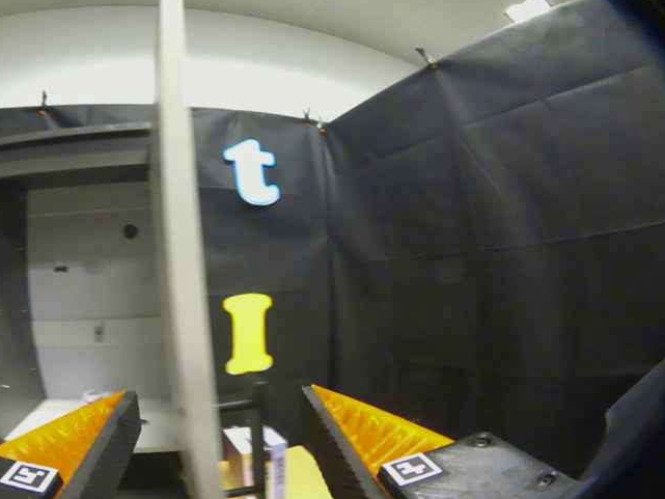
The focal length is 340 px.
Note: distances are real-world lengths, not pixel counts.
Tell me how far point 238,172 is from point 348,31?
53.01 inches

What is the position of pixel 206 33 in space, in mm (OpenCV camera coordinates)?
(-449, -1093, 1131)

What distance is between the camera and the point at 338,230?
1.246 metres

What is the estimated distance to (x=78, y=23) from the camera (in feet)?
2.596

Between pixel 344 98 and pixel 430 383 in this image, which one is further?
pixel 344 98

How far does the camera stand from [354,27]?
5.133 feet

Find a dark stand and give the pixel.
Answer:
[262, 464]

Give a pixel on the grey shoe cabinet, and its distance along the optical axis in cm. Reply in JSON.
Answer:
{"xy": [3, 298], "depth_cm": 40.8}

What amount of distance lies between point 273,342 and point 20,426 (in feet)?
2.719

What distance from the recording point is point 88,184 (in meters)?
0.605

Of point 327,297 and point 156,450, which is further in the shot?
point 327,297

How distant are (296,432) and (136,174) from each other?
1.146 metres

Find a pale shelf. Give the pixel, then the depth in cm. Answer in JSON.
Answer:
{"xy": [159, 428], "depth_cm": 48.1}

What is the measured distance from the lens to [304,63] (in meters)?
1.390

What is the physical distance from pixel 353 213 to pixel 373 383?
679 mm

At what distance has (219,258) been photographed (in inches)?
39.40

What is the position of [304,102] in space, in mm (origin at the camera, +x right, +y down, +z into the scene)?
(-78, -713, 1327)

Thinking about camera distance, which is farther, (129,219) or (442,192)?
(442,192)

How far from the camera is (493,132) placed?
0.800 meters

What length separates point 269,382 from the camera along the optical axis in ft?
3.519
